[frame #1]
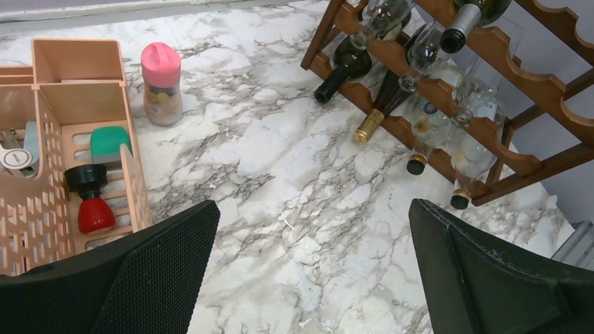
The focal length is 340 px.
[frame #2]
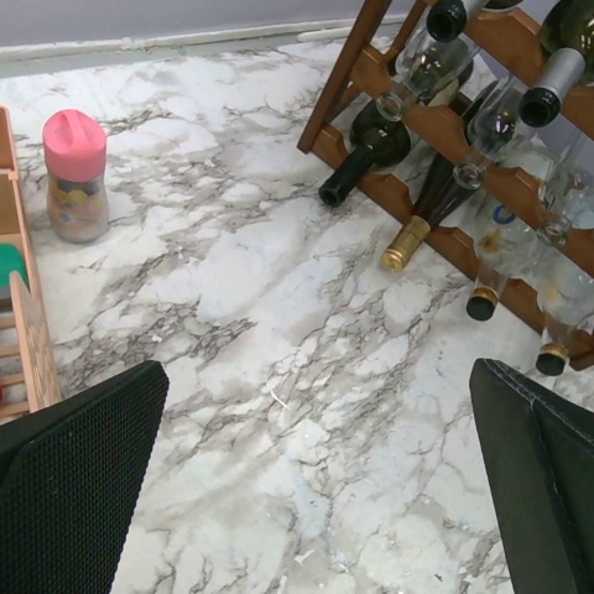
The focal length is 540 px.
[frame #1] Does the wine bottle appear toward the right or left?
right
